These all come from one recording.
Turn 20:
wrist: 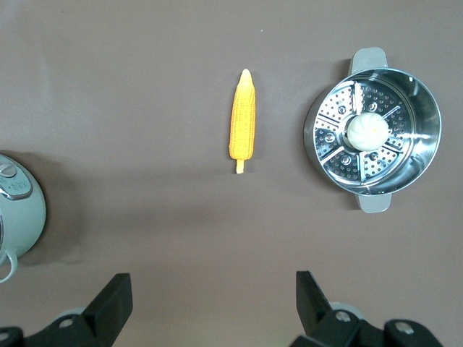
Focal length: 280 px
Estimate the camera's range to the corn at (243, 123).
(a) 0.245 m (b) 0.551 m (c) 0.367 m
b
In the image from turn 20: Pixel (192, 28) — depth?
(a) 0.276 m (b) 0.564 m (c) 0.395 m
b
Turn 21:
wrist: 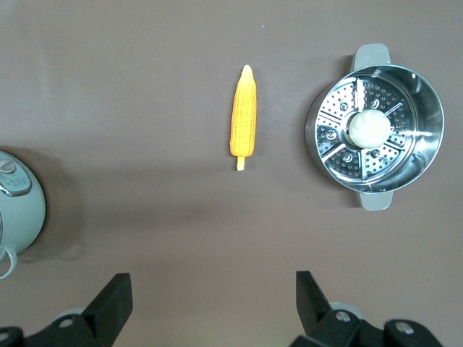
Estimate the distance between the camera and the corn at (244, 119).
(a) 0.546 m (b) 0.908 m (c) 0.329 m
a
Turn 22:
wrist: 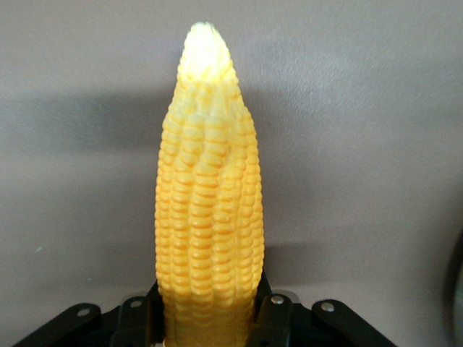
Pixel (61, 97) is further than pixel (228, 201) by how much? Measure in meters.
0.030 m
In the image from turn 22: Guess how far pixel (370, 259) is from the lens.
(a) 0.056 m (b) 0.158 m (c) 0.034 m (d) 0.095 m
b
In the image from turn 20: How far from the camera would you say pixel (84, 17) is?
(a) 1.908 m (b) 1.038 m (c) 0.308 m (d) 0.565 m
d
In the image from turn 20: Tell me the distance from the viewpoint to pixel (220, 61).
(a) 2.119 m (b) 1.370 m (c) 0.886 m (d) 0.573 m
d
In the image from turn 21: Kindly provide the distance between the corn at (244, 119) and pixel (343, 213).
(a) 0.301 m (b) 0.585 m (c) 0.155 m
a
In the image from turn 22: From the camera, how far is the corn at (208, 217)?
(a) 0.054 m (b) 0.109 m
b
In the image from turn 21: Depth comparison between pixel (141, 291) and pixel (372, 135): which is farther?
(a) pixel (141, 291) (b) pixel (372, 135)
a
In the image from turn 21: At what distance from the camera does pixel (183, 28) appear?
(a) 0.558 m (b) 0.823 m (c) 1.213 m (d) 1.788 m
a
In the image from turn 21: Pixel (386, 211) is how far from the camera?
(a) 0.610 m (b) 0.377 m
a
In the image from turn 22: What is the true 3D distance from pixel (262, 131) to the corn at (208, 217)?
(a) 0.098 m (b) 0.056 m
b
